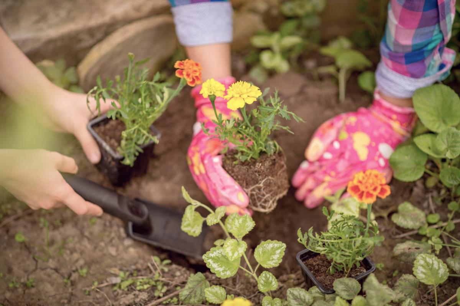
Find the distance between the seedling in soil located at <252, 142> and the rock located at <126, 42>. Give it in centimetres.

Roughly 32.8 cm.

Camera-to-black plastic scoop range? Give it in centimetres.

Roughly 89.2 cm.

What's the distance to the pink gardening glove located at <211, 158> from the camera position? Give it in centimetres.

Roughly 85.9 cm.

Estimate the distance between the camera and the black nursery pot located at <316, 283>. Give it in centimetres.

Roughly 75.3 cm.

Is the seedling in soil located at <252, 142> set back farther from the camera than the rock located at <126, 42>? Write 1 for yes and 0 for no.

0

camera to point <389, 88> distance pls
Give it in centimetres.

Roughly 92.3 cm.

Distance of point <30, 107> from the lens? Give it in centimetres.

Roughly 93.2 cm.

